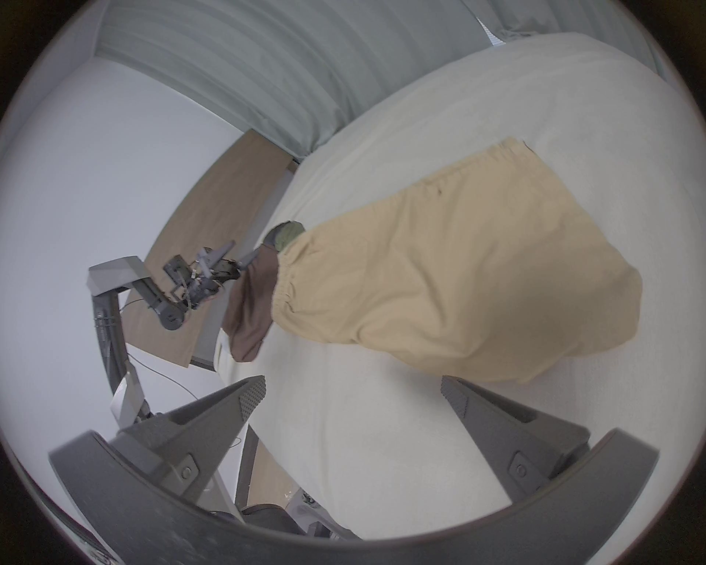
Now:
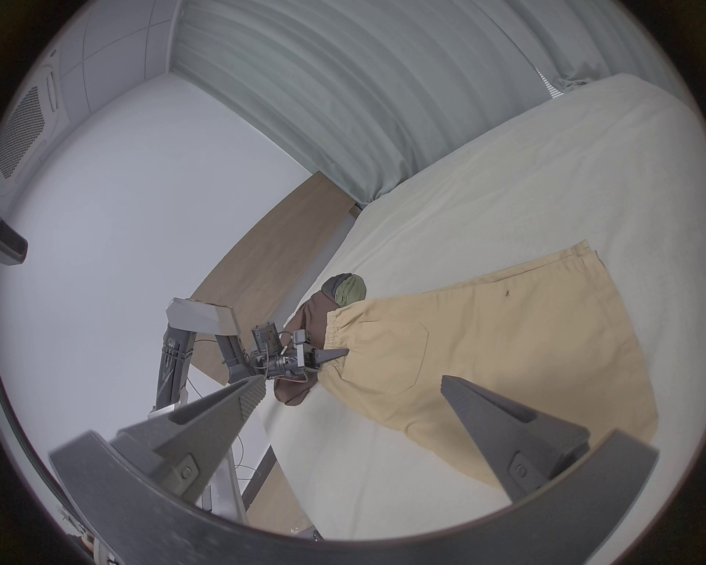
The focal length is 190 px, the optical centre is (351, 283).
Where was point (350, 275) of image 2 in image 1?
[288, 222]
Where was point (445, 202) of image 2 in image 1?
[378, 136]
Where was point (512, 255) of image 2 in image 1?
[439, 162]
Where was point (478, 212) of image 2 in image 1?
[408, 137]
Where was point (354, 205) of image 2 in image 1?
[292, 160]
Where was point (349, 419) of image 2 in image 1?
[301, 351]
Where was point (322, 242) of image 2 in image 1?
[261, 200]
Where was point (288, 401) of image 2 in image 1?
[243, 358]
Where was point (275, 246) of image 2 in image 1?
[211, 211]
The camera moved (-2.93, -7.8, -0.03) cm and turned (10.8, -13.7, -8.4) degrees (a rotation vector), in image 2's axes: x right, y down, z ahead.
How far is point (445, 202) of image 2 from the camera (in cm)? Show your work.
Match in image 1: (378, 136)
Lens distortion: too large to triangulate
Estimated depth ≈ 53.9 cm
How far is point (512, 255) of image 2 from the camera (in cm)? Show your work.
Match in image 1: (439, 162)
Lens distortion: too large to triangulate
Estimated depth ≈ 25.3 cm
